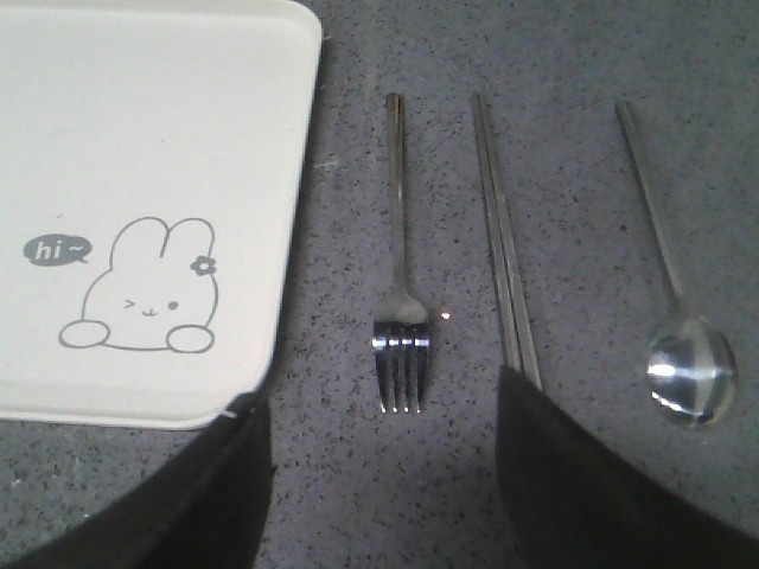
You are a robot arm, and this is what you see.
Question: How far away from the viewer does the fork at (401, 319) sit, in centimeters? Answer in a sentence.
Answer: The depth of the fork at (401, 319) is 25.7 centimeters.

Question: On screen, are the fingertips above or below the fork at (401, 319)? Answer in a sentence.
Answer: The fingertips appear below the fork at (401, 319) in the photo.

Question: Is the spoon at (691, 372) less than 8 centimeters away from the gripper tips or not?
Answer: No

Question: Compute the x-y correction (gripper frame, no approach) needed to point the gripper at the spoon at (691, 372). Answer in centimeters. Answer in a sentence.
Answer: Aligning the claw with the spoon at (691, 372) in gripper coordinates takes 13.0 centimeters right and 5.8 centimeters down.

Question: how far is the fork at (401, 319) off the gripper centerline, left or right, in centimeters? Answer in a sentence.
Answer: The lateral move that lines the hand up with the fork at (401, 319) is 0.7 centimeters right.

